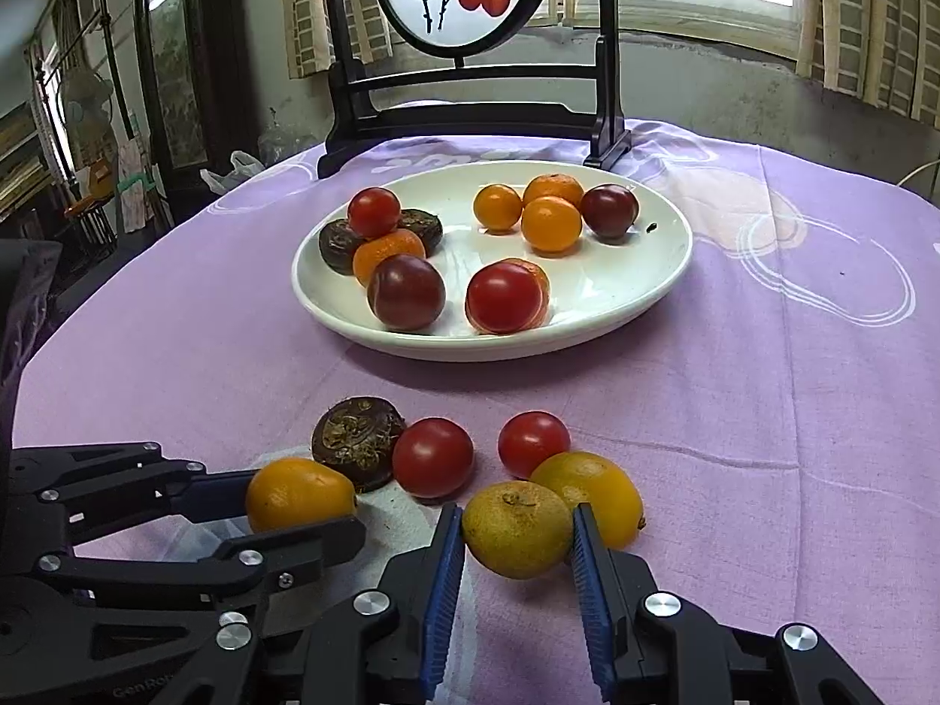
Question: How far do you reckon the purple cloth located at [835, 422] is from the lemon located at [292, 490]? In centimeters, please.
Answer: Roughly 23.8 centimeters

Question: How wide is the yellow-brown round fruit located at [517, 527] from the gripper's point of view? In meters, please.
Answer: Roughly 0.027 meters

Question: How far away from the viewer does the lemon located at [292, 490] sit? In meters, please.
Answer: Roughly 0.143 meters

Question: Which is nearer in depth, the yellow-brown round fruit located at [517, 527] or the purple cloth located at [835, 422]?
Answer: The yellow-brown round fruit

